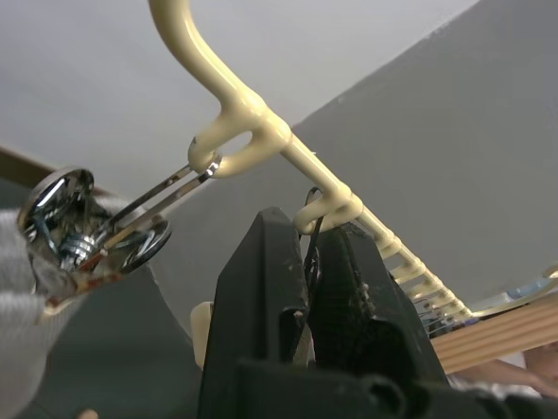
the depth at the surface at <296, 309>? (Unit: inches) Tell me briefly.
Depth: 2.5 inches.
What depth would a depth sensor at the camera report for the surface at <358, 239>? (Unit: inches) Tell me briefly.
3.2 inches from the camera.
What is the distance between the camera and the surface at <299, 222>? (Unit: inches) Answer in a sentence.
It's 3.8 inches away.
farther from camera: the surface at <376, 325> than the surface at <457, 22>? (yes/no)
No.
